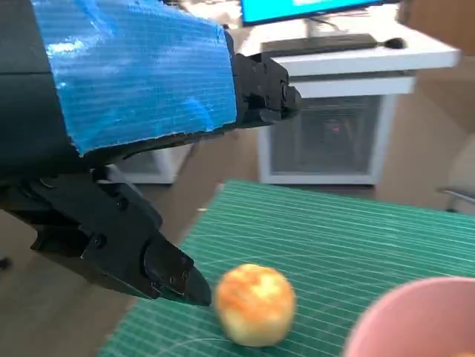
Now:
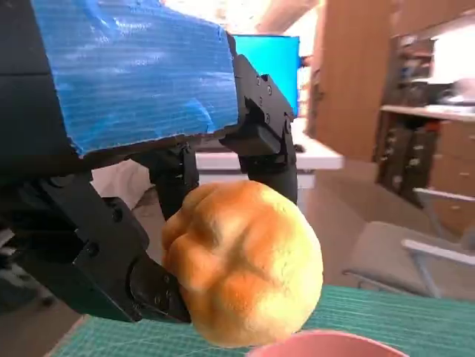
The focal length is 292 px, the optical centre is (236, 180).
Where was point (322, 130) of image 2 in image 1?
[419, 18]
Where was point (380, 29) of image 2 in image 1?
out of view
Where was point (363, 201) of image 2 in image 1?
[464, 107]
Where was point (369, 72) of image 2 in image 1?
out of view
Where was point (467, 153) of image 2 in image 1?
out of view
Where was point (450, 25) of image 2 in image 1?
out of view
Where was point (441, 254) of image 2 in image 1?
out of view
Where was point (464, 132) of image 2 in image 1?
out of view
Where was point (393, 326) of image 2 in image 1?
out of view
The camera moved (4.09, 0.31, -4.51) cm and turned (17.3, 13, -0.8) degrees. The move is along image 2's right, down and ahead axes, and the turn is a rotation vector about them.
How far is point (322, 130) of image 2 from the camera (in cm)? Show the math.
Same point in image 1: (419, 18)
Lens distortion: small
Without the rotation = (419, 18) rotated by (-17.3, -13, 0.8) degrees = (325, 131)
Parallax in x = 325 - 322 = 3 px, too small to triangulate
Estimated depth ~ 414.1 cm
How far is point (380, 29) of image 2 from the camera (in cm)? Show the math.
Same point in image 1: out of view, so can't triangulate
Estimated depth ~ 337.2 cm
